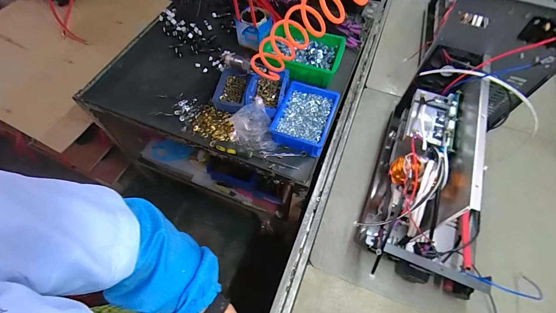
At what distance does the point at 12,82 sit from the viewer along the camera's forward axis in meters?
1.200

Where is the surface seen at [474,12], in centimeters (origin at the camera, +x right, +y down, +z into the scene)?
(40.7, -29.7, 57.2)

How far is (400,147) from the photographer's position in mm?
707

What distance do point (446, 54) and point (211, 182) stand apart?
90.6 centimetres

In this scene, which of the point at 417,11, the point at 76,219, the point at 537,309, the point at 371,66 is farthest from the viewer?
the point at 417,11

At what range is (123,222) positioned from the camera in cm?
29.2

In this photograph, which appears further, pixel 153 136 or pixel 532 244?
pixel 153 136

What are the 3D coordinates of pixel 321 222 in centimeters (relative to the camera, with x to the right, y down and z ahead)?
(10.7, 16.4, 68.3)

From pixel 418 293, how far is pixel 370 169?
312 millimetres

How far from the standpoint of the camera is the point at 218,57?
0.934m

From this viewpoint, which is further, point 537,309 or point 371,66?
point 371,66

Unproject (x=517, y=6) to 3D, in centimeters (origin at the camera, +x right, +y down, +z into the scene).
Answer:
(45.7, -28.8, 52.9)

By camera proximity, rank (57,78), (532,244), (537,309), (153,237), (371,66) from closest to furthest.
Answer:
(153,237) → (537,309) → (532,244) → (371,66) → (57,78)

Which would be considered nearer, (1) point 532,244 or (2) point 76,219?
(2) point 76,219

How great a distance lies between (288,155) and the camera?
769 mm

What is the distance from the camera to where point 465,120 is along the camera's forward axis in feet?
2.025

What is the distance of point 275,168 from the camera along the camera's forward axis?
29.25 inches

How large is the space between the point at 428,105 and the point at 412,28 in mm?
526

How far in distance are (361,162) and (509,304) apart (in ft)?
1.443

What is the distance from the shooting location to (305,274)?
2.058 ft

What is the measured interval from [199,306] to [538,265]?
2.507 feet

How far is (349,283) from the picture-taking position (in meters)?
0.618

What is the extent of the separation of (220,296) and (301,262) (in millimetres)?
309
